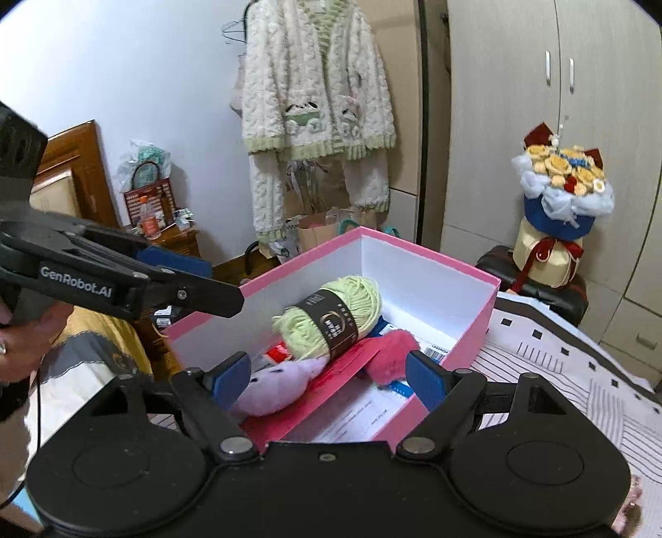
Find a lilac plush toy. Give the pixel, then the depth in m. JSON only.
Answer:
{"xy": [277, 385], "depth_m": 0.269}

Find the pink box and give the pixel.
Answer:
[476,306]

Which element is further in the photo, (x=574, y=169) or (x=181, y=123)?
(x=181, y=123)

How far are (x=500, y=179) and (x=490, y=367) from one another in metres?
0.73

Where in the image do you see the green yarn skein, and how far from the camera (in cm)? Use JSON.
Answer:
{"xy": [331, 318], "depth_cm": 32.8}

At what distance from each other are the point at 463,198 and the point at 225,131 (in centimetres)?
115.0

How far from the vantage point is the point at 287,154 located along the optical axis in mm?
957

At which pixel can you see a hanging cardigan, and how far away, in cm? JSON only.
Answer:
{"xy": [318, 103], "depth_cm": 87.9}

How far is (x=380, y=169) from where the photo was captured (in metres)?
1.21

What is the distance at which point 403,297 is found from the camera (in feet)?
1.37

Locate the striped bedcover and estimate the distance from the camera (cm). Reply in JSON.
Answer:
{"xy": [579, 372], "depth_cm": 31.1}

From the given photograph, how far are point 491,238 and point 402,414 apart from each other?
929mm

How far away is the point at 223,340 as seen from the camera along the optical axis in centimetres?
31.9

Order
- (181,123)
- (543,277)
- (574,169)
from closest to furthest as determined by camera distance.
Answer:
(574,169)
(543,277)
(181,123)

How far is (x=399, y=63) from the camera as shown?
3.033ft

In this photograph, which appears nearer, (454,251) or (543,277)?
(543,277)

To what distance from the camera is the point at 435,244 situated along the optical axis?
137.3 centimetres

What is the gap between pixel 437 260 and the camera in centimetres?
34.8

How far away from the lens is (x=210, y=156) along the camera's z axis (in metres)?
1.36

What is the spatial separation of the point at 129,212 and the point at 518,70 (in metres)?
1.56

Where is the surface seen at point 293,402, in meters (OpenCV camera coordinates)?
(-0.033, 0.112, 0.283)

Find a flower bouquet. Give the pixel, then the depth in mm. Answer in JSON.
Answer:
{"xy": [562, 194], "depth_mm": 493}

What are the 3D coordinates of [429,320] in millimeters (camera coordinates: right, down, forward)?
(136, 45, 396)
